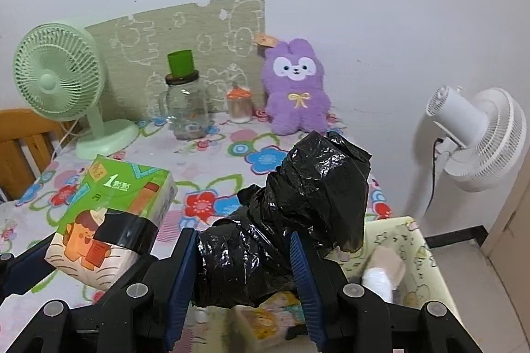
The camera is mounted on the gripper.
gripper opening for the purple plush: 12 cm
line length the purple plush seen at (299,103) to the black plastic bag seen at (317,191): 48 cm
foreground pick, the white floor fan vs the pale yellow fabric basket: the pale yellow fabric basket
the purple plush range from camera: 56 cm
